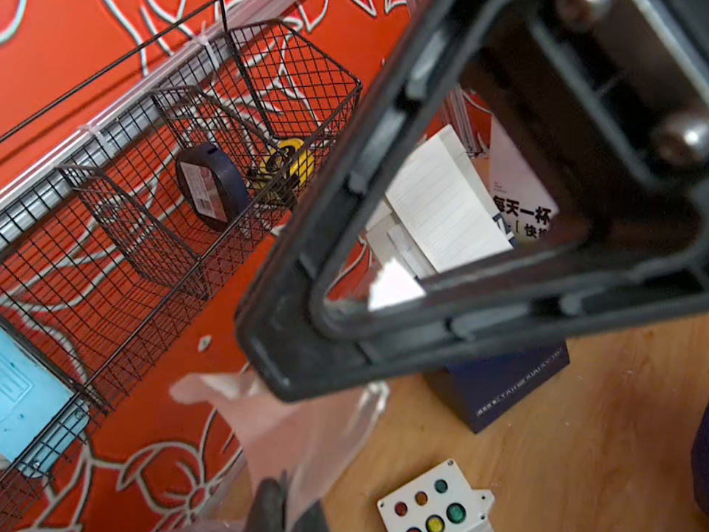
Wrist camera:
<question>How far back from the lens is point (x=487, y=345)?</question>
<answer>The depth of point (x=487, y=345) is 7.8 centimeters.</answer>
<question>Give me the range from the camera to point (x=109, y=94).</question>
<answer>From the lens, point (x=109, y=94) is about 43.0 centimeters away.</answer>
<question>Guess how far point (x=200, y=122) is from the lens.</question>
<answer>The camera sees point (x=200, y=122) at a depth of 51.1 centimeters.</answer>
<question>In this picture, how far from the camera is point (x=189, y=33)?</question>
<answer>Measured from the camera, point (x=189, y=33) is 48.7 centimeters away.</answer>
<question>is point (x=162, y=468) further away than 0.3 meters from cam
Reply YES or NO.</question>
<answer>YES</answer>
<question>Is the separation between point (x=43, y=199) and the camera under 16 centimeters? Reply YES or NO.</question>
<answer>NO</answer>
